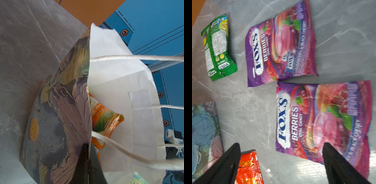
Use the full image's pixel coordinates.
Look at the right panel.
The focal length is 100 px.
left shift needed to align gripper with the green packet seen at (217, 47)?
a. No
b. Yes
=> b. Yes
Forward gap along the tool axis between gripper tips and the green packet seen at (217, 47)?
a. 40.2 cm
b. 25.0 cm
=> b. 25.0 cm
